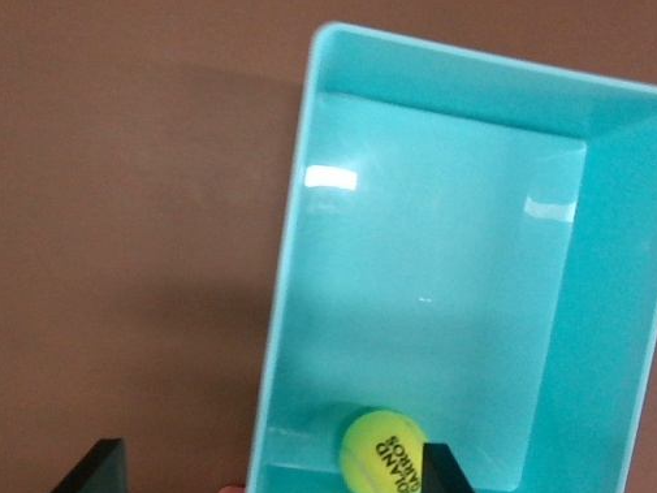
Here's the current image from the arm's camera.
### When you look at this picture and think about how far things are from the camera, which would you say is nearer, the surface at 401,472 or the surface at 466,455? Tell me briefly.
The surface at 401,472, I think.

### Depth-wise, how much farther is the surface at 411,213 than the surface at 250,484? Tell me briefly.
Roughly 4.0 inches farther from the camera.

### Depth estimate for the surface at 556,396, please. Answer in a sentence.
I'd estimate 15.6 inches.

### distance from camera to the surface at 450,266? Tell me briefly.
16.0 inches from the camera.

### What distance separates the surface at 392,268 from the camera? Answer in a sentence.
It's roughly 15.7 inches from the lens.

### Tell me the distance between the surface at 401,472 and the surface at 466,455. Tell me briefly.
Somewhere around 3.9 inches.

